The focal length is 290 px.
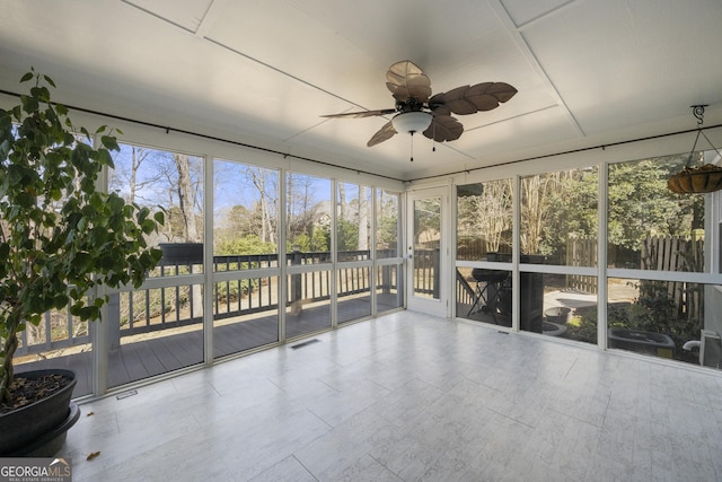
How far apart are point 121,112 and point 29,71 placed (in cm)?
55

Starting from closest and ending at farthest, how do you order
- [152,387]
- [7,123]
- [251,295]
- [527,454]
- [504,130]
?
[7,123], [527,454], [152,387], [504,130], [251,295]

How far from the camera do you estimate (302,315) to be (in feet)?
13.4

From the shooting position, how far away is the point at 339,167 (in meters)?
4.21

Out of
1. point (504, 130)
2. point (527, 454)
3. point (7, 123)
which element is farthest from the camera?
point (504, 130)

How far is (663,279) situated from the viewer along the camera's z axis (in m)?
3.04

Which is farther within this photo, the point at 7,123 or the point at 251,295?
the point at 251,295

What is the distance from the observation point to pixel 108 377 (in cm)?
254

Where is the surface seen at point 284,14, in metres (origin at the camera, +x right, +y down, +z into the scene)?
(-0.39, -1.15, 1.49)

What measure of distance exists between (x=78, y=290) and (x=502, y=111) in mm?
3545

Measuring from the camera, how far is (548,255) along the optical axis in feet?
12.4

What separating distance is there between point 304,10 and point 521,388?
3136mm

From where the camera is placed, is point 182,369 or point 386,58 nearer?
point 386,58

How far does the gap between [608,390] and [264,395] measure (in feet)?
9.62

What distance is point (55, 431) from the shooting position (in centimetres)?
173

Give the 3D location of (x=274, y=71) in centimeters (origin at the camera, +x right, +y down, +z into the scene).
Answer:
(-59, -116, 201)

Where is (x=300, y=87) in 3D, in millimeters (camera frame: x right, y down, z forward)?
(-455, -1157, 2215)

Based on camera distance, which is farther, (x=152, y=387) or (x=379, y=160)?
(x=379, y=160)

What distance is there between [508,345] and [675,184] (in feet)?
7.30

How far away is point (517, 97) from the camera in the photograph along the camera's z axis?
238 centimetres

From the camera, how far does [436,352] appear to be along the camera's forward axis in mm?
3332

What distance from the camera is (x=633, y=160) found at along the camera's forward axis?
3209mm

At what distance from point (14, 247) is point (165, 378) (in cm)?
161
